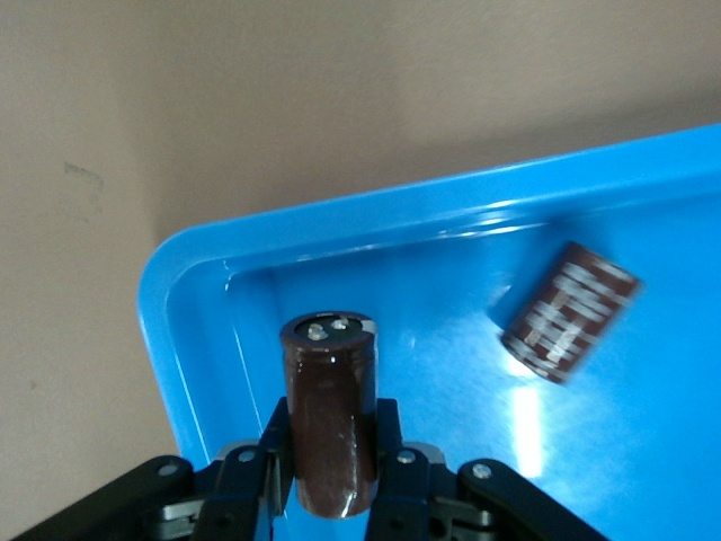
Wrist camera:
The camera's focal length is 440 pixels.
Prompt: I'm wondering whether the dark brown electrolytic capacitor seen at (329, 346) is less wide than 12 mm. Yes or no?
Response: No.

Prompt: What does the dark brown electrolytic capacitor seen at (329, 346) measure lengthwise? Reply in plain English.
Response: At full length, the dark brown electrolytic capacitor seen at (329, 346) measures close to 61 mm.

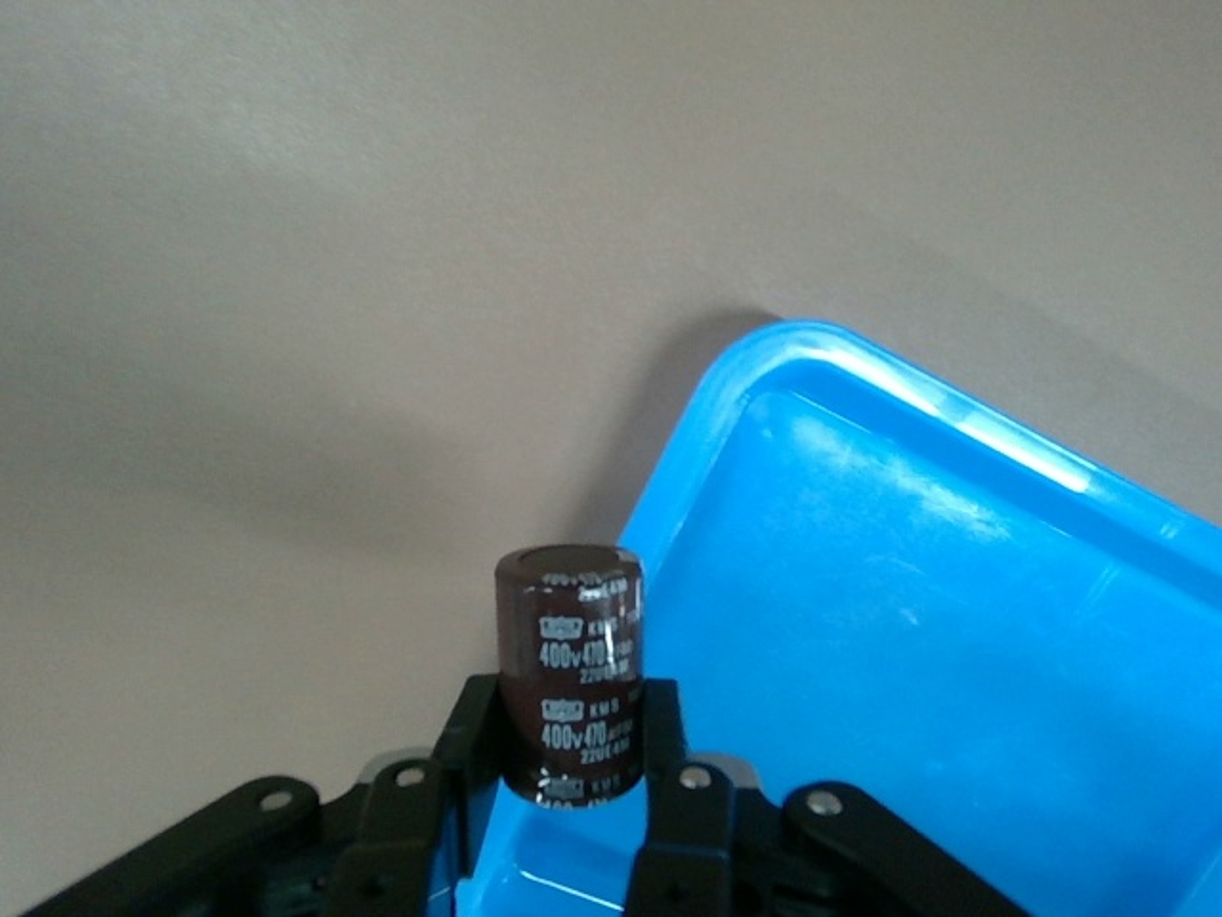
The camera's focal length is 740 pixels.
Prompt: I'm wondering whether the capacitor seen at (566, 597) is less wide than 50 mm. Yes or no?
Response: Yes.

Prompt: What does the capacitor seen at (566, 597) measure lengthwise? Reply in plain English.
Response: At full length, the capacitor seen at (566, 597) measures close to 50 mm.

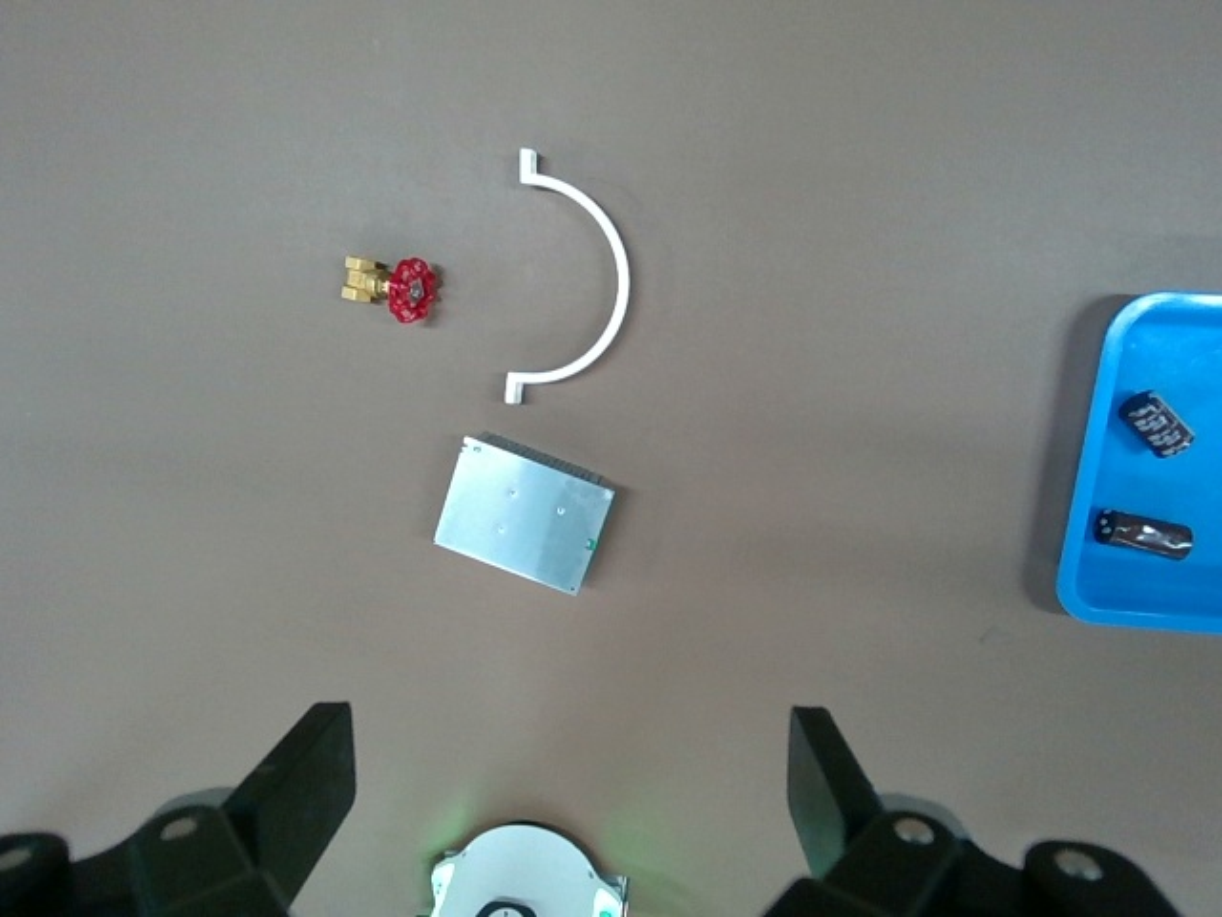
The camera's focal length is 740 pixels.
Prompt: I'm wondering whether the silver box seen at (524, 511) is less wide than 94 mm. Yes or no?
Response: No.

